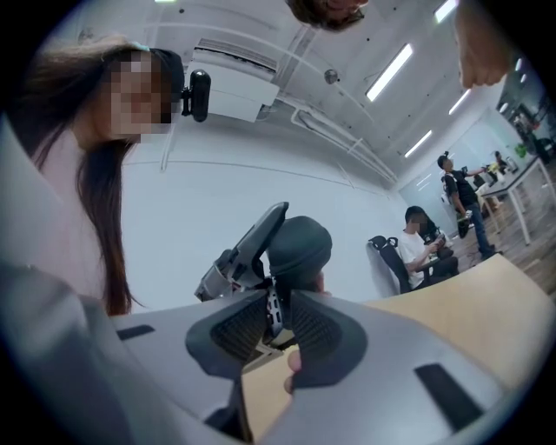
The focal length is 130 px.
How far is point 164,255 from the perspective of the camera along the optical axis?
1.822ft

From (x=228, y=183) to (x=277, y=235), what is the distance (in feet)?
3.170

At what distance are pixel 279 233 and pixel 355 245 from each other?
140.6cm

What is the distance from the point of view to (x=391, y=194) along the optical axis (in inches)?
145.59

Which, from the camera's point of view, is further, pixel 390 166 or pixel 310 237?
pixel 390 166

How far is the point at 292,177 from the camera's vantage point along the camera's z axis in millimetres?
1378

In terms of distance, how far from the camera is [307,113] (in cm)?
141.4

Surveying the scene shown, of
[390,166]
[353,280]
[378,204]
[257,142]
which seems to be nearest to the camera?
[353,280]

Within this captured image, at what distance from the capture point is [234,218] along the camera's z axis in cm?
84.8

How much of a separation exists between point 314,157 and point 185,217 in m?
2.037

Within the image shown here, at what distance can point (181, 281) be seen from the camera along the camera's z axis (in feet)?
1.768

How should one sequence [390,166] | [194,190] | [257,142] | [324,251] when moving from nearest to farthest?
[324,251], [194,190], [257,142], [390,166]

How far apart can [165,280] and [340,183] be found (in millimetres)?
2254

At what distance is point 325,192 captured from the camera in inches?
60.12

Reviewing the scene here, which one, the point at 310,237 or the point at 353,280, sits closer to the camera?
the point at 310,237

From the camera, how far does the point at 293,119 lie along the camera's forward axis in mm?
1386

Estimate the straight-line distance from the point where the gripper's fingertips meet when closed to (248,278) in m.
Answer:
0.067

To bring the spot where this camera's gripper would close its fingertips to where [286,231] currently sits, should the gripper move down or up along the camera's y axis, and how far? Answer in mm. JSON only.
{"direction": "up", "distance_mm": 46}

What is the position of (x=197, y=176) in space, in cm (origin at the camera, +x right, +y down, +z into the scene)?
(-61.8, -36.8, 87.3)

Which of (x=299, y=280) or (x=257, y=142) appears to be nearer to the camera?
(x=299, y=280)

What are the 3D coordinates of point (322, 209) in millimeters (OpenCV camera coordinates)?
(458, -157, 1314)

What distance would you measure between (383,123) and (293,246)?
466.6 centimetres

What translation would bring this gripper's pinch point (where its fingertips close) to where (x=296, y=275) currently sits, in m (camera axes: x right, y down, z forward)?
(0.026, 0.002, 0.028)

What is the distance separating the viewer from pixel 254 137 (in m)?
1.536

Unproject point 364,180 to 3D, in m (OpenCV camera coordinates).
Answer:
(2.045, -1.066, 2.707)

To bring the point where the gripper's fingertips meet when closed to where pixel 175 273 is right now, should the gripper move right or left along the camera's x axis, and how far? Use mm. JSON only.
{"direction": "left", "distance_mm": 516}

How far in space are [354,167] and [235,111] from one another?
291.6 cm
